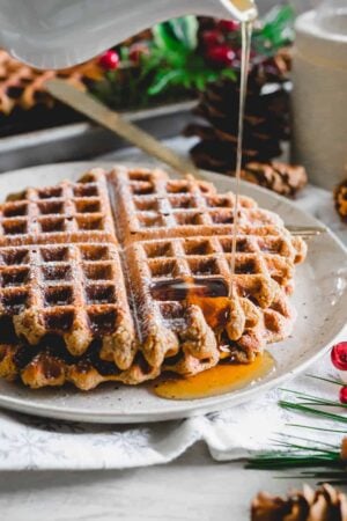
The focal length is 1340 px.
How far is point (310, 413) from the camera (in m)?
0.62
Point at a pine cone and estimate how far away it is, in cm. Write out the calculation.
Position in the image: (255, 119)
Edge pixels: (197, 164), (288, 64)
Size in the image = sqrt((288 - 197)^2 + (164 - 64)^2) = 135 px
True size ≈ 8.5 cm
Distance from the camera = focal length * true size / size in the image = 1340 * 8.5 / 135 = 84.4 cm
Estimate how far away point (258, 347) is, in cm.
63.5
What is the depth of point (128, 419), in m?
0.60
